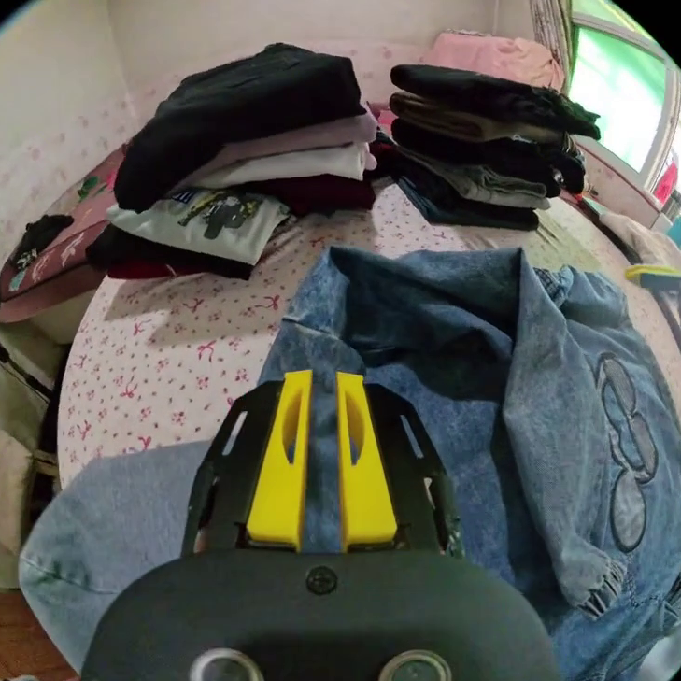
* **pixel 206,179 distance from lens (inches):** 11
* **pixel 197,213 distance to camera (inches):** 11
* **pixel 362,224 camera depth (inches):** 16
* **pixel 496,425 z distance from camera (inches):** 9
* **pixel 345,162 range from camera (inches):** 11
* **pixel 248,196 z-depth (inches):** 13
* **pixel 247,229 depth value (inches):** 12
